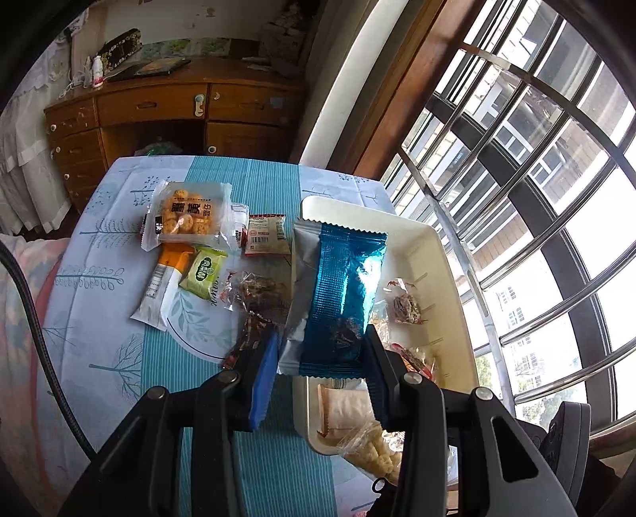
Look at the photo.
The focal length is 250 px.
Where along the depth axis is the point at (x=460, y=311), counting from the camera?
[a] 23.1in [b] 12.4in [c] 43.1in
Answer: b
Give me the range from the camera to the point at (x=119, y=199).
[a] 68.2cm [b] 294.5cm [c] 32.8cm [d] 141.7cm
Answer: c
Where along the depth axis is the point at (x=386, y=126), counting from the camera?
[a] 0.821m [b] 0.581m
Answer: b
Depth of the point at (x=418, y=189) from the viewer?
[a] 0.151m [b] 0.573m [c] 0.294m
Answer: b
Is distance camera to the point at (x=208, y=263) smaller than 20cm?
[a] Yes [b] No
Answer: b
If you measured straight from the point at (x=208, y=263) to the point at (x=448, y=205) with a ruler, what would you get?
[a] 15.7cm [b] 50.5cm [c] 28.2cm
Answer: b
